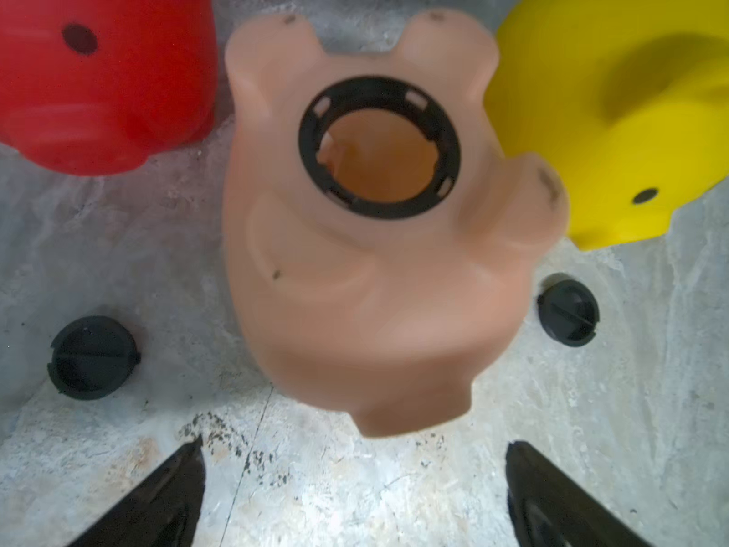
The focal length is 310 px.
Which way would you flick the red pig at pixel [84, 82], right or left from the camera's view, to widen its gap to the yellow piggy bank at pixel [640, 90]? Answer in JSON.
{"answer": "left"}

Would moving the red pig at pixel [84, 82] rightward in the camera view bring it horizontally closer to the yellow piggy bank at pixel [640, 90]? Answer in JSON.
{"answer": "yes"}

